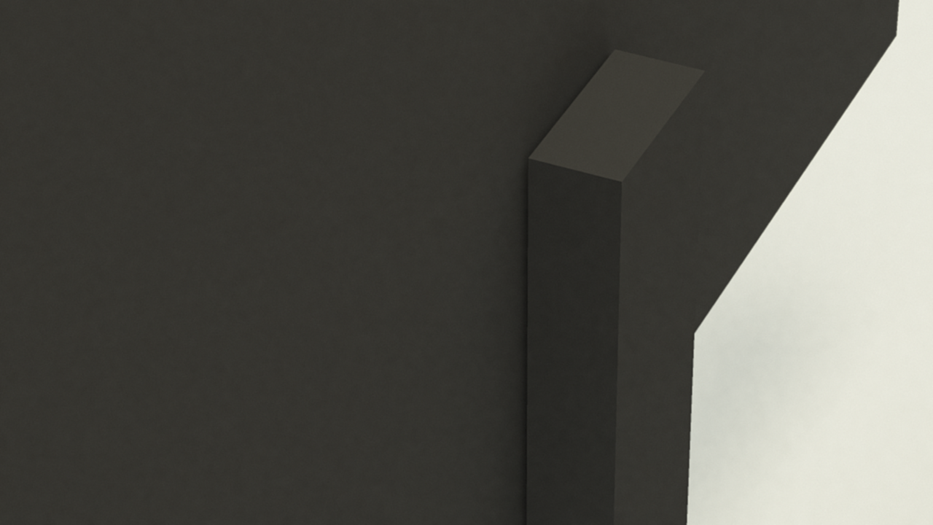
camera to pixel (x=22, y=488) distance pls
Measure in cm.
64.9

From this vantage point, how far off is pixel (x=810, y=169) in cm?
134.8

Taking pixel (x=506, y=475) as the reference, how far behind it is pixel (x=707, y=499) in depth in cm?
28.1

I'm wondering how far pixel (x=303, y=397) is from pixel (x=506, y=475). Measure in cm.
15.0

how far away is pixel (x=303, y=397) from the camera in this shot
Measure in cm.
76.4

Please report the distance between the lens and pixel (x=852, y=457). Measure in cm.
120.4

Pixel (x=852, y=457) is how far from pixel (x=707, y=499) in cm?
5.6

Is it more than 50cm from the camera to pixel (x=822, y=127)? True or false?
true

